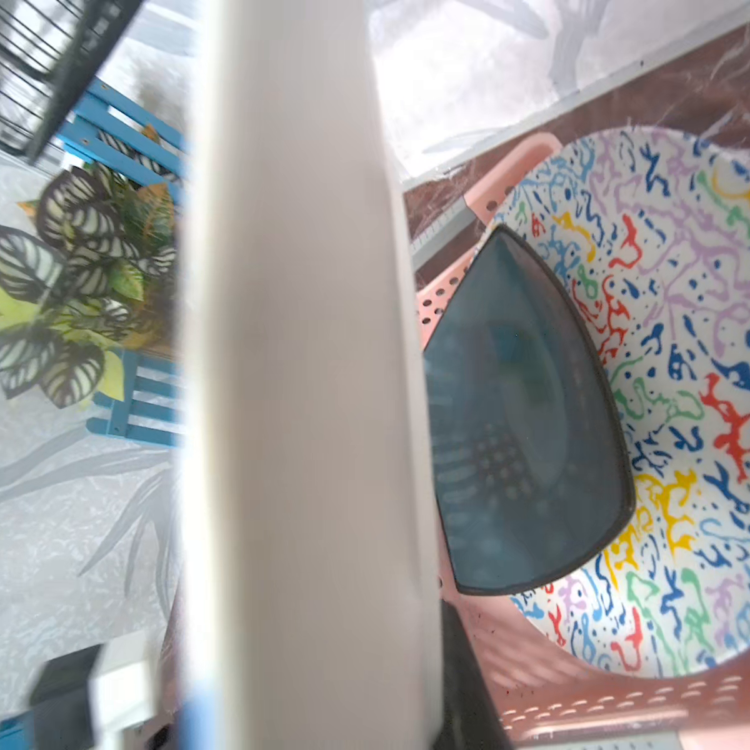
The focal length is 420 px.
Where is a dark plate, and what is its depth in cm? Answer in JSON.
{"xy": [524, 442], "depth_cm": 24.5}
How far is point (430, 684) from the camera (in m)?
0.072
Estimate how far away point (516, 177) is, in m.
0.285
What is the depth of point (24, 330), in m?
0.369
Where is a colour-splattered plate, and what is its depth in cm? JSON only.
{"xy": [719, 390], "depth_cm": 16.2}
